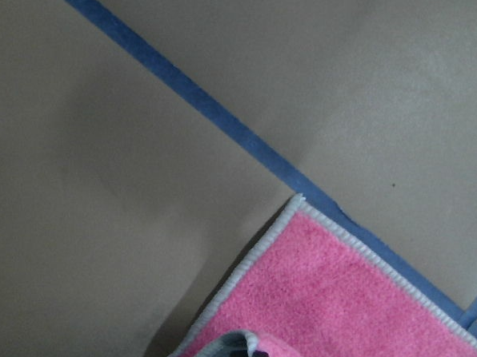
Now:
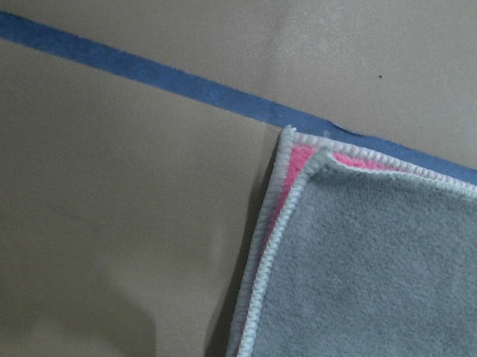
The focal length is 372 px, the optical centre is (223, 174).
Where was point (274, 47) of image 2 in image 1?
[316, 129]
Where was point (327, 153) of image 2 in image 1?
[321, 229]
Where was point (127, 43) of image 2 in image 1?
[206, 83]
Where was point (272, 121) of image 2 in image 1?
[290, 185]
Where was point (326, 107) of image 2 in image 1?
[338, 191]
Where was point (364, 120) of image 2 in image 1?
[365, 214]
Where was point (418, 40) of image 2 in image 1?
[439, 169]
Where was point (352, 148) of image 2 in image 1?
[344, 232]
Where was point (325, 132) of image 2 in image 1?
[328, 210]
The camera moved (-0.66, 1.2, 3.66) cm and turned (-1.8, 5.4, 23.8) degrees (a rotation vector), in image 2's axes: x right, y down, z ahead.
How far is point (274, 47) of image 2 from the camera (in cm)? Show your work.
Match in image 1: (316, 129)
Lens distortion: small
Corrected for the turn = (316, 129) rotated by (1.8, -5.4, -23.8) degrees = (253, 92)
Shift in y = 92 - 47 = 45 px
Pixels from centre = 92 - 174 = -82 px
Depth = (focal length × move down - pixels from centre × move ahead) / shift = (372 × 1.2 - (-82) × 3.66) / 45 = (446.4 - (-300.12)) / 45 = 746.52 / 45 = 16.6 cm
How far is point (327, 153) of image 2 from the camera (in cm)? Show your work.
Match in image 1: (321, 229)
Lens distortion: small
Corrected for the turn = (321, 229) rotated by (1.8, -5.4, -23.8) degrees = (296, 180)
Shift in x = 296 - 327 = -31 px
Pixels from centre = 296 - 223 = 73 px
Depth = (focal length × move right - pixels from centre × move ahead) / shift = (372 × (-0.66) - 73 × 3.66) / (-31) = (-245.52 - 267.18) / (-31) = -512.7 / (-31) = 16.5 cm
